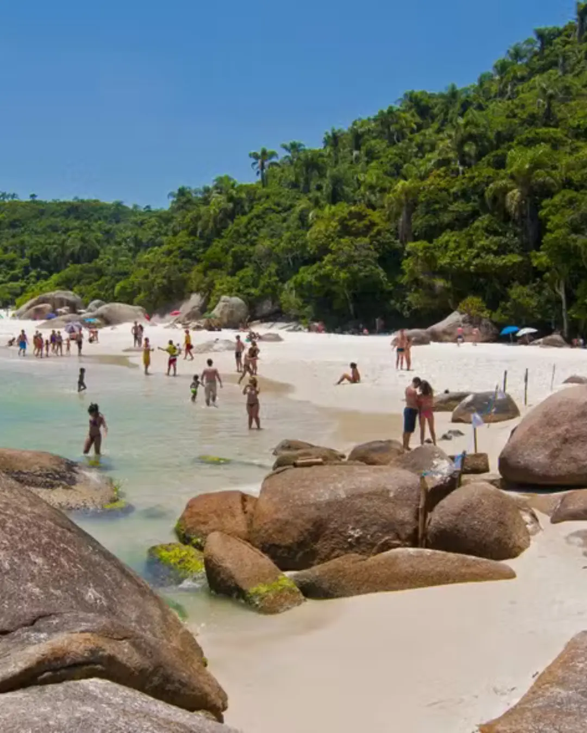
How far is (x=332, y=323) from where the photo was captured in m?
53.4

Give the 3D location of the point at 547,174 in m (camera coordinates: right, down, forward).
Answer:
(14.21, -10.75, 42.03)

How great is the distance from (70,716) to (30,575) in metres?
1.50

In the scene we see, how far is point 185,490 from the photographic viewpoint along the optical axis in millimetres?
12641

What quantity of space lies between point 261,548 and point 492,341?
113 feet

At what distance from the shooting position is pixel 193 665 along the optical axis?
501cm

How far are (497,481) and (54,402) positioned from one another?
17.8 m

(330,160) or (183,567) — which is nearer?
(183,567)

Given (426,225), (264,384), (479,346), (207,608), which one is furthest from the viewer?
(426,225)

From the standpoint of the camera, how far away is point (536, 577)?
767 centimetres

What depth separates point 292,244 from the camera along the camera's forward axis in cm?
6066

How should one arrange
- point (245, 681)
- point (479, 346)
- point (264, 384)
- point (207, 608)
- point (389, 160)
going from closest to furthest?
1. point (245, 681)
2. point (207, 608)
3. point (264, 384)
4. point (479, 346)
5. point (389, 160)

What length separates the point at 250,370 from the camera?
94.0 feet

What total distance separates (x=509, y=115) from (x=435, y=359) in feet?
109

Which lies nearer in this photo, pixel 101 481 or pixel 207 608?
pixel 207 608

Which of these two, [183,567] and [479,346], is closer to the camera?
[183,567]

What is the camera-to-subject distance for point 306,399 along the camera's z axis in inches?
973

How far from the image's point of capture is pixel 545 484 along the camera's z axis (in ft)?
35.0

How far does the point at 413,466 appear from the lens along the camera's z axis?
10.4m

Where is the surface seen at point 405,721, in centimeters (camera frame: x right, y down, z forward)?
(77, 243, 514)

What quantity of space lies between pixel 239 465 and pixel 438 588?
7.54 m

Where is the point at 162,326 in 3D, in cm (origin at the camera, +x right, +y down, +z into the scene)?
(-1110, -338, 6353)

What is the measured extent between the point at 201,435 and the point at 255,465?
401cm
